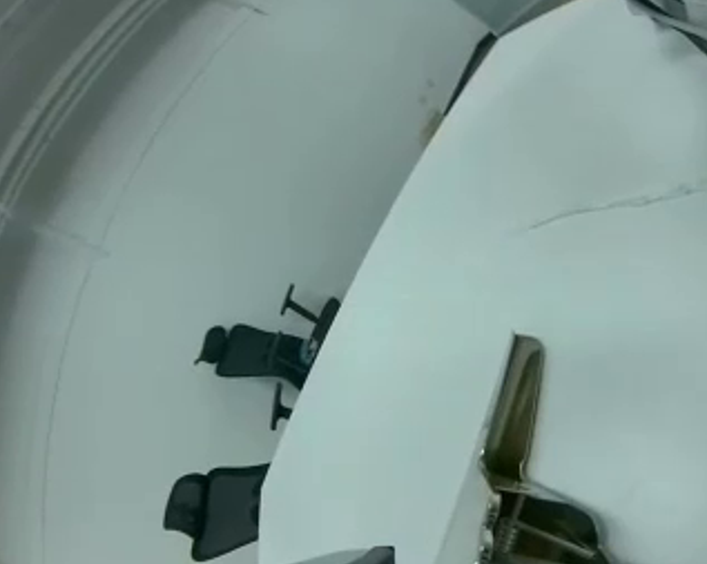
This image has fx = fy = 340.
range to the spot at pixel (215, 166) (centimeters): 258.3
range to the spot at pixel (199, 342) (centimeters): 233.0
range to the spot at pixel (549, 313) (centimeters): 15.4
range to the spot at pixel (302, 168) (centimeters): 278.7
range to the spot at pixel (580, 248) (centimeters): 15.3
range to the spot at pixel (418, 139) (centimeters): 319.1
